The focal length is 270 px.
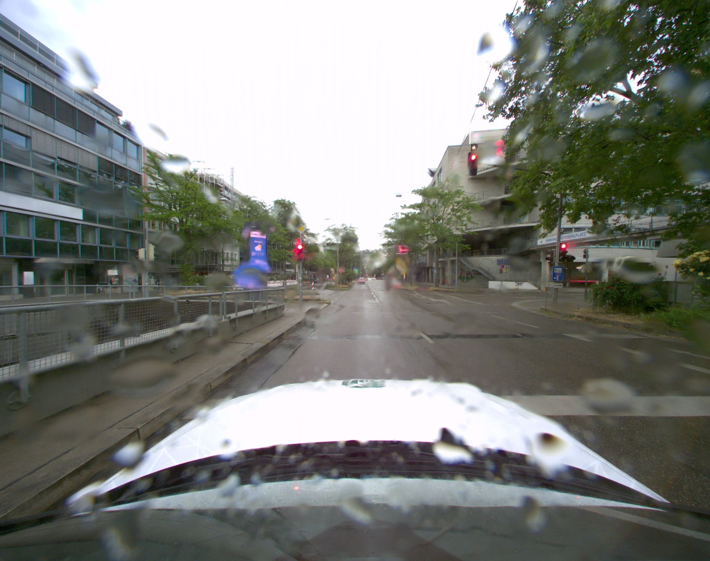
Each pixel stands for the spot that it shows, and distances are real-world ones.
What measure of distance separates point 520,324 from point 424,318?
3.29 meters

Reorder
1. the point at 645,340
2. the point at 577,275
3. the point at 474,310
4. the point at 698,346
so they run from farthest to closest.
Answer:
the point at 577,275, the point at 474,310, the point at 645,340, the point at 698,346

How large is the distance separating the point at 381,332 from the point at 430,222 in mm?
24953

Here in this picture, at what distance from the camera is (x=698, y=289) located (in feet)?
23.2

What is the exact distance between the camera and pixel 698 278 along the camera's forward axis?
23.2ft

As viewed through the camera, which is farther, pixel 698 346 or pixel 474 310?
pixel 474 310

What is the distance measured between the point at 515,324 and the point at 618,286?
14.8 ft

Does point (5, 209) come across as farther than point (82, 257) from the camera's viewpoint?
No

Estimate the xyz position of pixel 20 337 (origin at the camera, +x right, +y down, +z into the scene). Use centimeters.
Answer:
(-317, 53, 247)

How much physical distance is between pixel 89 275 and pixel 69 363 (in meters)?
19.0

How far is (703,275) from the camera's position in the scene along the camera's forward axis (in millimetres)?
6882

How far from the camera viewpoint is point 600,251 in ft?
108

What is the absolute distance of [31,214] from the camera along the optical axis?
18654 millimetres

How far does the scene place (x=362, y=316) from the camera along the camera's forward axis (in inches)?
441

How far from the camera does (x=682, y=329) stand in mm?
6857

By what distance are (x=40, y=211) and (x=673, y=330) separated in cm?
3421

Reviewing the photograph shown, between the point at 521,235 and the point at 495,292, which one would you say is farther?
the point at 521,235

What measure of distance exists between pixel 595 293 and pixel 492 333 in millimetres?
6664

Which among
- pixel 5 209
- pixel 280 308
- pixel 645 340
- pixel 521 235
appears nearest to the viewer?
pixel 645 340

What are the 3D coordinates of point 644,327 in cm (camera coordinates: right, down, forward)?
(824, 138, 768)

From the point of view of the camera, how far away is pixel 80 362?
1053cm

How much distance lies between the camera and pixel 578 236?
24.0 m

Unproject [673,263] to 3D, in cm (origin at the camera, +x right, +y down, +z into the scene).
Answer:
(865, -41, 733)
